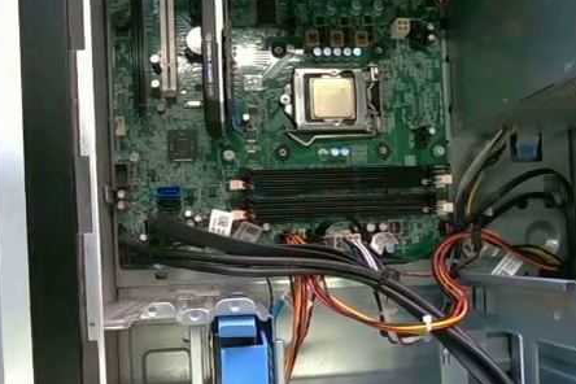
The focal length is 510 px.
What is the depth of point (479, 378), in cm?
28.7
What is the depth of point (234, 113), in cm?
36.3
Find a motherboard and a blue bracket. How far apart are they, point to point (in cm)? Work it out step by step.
Motherboard: at (278, 61), depth: about 37.0 cm
Blue bracket: at (240, 340), depth: about 23.4 cm
Gap across the image: about 17.8 cm
Depth gap = 37.0 - 23.4 = 13.6 cm
Total distance = sqrt(gap across the image^2 + depth gap^2) = sqrt(17.8^2 + 13.6^2) = 22.4 cm
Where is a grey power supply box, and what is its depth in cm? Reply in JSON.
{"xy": [568, 22], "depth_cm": 25.8}
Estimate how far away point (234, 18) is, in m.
0.367
